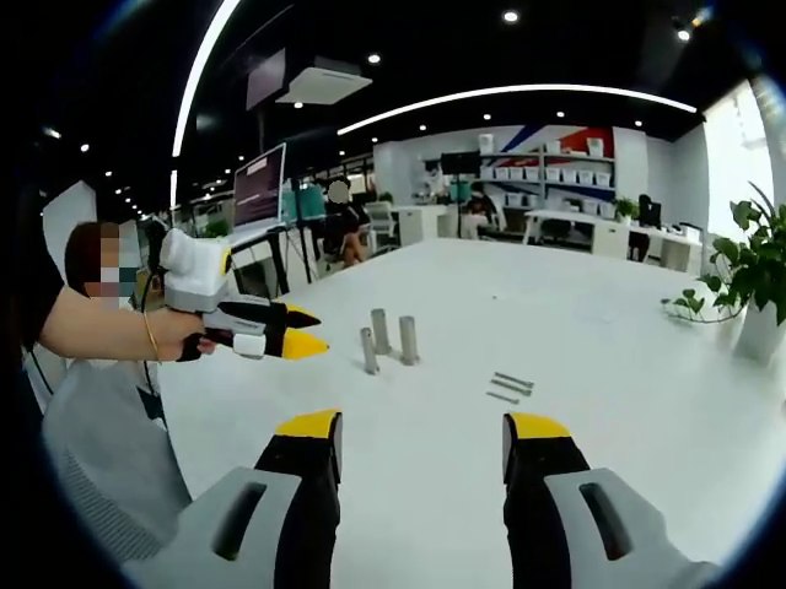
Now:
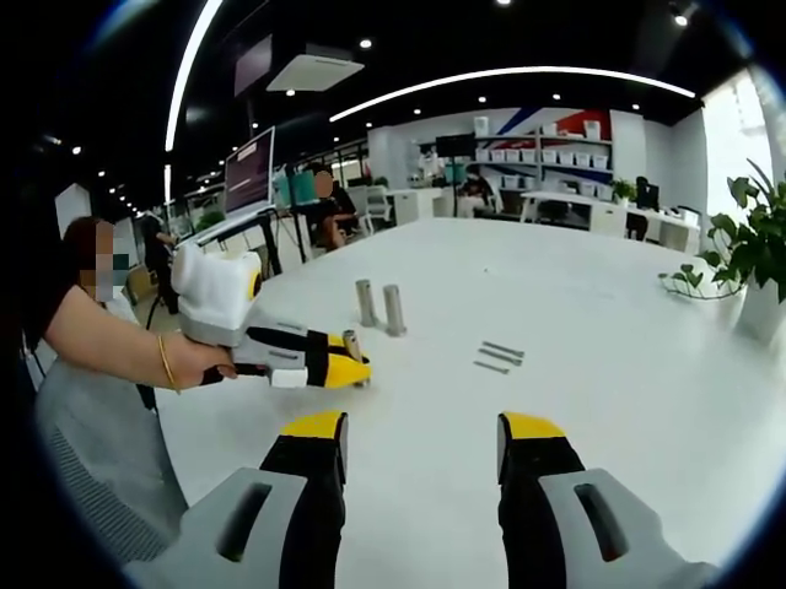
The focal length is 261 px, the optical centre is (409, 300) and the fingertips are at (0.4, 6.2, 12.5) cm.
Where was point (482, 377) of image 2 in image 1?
[493, 408]
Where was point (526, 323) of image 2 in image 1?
[534, 352]
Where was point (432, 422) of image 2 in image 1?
[446, 450]
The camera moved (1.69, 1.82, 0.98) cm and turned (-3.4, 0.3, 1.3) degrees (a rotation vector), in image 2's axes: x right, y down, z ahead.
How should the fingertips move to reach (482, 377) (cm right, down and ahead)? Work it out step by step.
In image 1: (493, 408)
Lens distortion: too large to triangulate
Depth ≈ 24.9 cm
Right of the camera ≈ 7.4 cm
Down from the camera ≈ 7.9 cm
From the fingertips = (right, down, depth) − fingertips = (7.4, 7.9, 24.9) − (0.4, 6.2, 12.5) = (7.0, 1.7, 12.4) cm
Between the fingers? no
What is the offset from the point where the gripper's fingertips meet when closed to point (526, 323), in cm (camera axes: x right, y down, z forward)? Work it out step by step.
In image 1: (534, 352)
Lens distortion: too large to triangulate
Depth ≈ 32.8 cm
Right of the camera ≈ 15.9 cm
Down from the camera ≈ 3.2 cm
From the fingertips = (right, down, depth) − fingertips = (15.9, 3.2, 32.8) − (0.4, 6.2, 12.5) = (15.5, -3.0, 20.3) cm
Between the fingers? no
